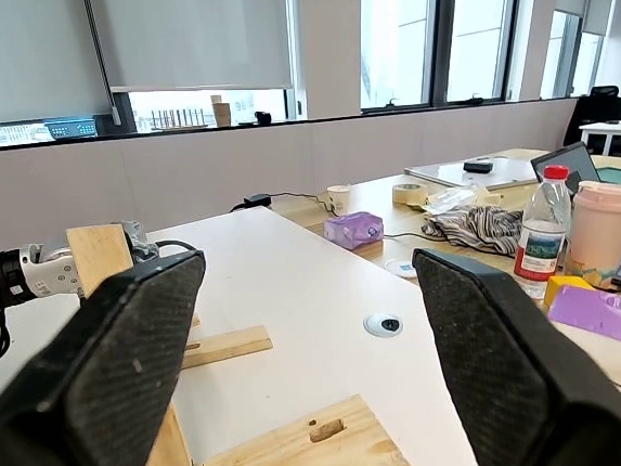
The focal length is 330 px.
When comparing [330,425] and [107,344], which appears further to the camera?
[330,425]

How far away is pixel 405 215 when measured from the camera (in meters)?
1.040

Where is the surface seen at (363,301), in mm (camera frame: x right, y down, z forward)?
(94, 121, 577)

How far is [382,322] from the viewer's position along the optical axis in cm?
52.1

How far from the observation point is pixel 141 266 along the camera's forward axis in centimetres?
7.9

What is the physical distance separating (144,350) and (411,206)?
3.682ft

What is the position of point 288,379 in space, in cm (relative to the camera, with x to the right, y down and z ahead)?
(-2.8, 19.2, 42.3)

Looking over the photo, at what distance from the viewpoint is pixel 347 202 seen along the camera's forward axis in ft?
3.584

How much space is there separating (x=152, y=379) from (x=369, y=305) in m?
0.523

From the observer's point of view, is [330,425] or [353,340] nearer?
[330,425]

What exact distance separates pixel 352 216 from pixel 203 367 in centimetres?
51.9

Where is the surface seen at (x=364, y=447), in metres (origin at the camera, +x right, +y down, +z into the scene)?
(0.051, 0.202, 0.305)

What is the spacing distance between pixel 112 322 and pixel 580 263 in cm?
68.7

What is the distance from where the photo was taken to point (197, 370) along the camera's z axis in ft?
1.470

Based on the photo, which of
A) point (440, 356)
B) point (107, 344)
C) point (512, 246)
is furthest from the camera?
point (512, 246)

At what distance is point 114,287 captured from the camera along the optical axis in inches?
2.61

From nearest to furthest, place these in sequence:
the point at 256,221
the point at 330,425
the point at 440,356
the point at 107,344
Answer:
the point at 107,344, the point at 440,356, the point at 330,425, the point at 256,221

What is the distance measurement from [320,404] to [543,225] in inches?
17.44

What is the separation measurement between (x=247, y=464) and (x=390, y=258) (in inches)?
21.23

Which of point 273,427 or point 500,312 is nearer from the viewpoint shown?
point 500,312

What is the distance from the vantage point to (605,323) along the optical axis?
0.419m

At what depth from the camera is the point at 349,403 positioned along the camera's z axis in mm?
354

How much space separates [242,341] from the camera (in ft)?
1.568
